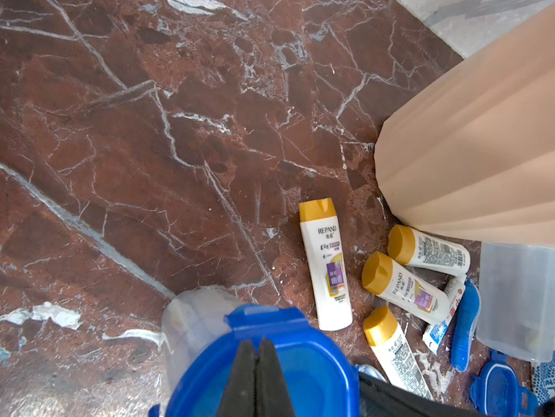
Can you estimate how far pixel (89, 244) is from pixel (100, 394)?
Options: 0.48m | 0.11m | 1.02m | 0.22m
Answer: 0.11m
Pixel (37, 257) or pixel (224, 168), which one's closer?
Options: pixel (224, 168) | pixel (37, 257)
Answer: pixel (37, 257)
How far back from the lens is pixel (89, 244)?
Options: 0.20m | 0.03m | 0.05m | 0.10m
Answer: 0.20m
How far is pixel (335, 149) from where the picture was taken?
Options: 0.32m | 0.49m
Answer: 0.32m
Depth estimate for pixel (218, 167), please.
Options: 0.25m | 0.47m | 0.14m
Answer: 0.25m
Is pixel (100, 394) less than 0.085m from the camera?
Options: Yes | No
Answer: No
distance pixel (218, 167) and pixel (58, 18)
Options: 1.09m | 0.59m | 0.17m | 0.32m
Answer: 0.17m
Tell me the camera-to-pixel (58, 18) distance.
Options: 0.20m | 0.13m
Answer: 0.20m
